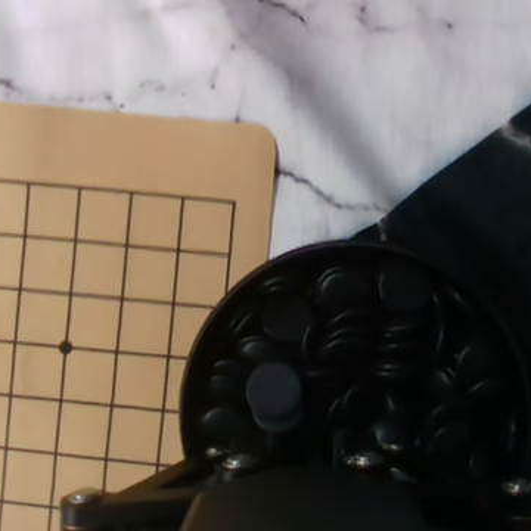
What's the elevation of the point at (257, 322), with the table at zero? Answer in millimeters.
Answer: 38
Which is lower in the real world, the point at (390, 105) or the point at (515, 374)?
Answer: point at (390, 105)
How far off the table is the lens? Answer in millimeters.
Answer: 291
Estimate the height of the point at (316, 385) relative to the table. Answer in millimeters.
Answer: 38
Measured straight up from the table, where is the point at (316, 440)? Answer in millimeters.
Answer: 37
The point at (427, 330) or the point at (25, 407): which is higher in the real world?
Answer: point at (427, 330)
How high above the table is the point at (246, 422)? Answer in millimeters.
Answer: 39
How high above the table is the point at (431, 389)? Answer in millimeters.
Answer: 40
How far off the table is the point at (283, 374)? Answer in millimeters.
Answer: 38
